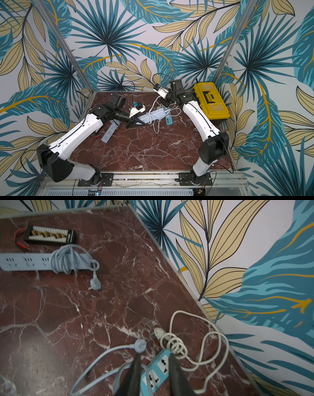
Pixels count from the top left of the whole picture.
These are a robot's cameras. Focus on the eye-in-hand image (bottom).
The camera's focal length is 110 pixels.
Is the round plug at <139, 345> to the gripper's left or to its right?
Left
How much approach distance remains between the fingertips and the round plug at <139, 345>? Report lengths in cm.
17.3 cm
